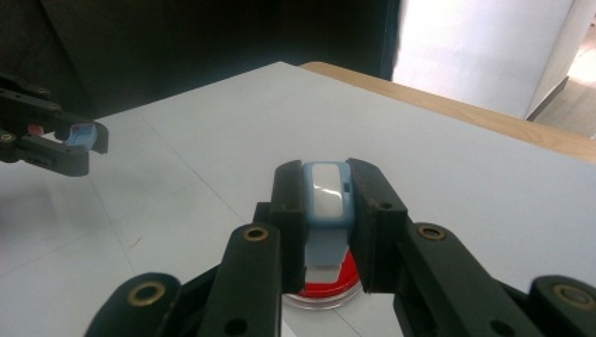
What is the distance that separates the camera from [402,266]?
0.07 meters

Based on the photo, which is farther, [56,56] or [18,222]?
[56,56]

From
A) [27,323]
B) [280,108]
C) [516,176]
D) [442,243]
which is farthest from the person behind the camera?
[280,108]

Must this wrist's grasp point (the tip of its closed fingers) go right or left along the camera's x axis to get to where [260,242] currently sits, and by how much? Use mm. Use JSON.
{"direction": "left", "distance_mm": 17}

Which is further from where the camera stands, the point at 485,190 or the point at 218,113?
the point at 218,113

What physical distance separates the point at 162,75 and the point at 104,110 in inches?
9.23

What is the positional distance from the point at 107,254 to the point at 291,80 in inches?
15.22

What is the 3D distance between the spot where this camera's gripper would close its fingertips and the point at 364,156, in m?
0.23

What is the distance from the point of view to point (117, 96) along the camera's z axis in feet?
3.44

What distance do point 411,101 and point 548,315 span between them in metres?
0.46

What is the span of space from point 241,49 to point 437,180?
1.03 metres

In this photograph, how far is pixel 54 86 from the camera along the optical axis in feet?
3.15

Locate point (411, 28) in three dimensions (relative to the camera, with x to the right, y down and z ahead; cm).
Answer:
(54.1, -66.4, 144.7)

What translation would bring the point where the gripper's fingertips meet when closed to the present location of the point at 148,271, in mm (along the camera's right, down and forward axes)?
(-123, 73, 121)

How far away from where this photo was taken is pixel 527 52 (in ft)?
4.13

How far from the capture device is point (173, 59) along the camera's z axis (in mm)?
1059

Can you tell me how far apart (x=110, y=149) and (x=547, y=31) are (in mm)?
1551

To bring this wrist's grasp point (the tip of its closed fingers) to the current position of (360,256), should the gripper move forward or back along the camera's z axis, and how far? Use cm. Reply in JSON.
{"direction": "back", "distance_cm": 3.1}

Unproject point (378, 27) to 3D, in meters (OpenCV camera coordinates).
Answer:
(0.324, -0.560, 1.210)

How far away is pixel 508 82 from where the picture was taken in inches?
53.19

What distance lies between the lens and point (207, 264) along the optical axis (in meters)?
0.24

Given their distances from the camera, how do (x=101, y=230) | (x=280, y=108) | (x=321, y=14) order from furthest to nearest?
(x=321, y=14) → (x=280, y=108) → (x=101, y=230)

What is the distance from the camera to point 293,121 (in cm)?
41.4

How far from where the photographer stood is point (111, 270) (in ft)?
0.78

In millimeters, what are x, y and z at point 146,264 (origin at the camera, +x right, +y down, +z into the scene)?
(-118, 76, 238)

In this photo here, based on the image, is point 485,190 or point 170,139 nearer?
point 485,190

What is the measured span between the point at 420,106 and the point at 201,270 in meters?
0.39
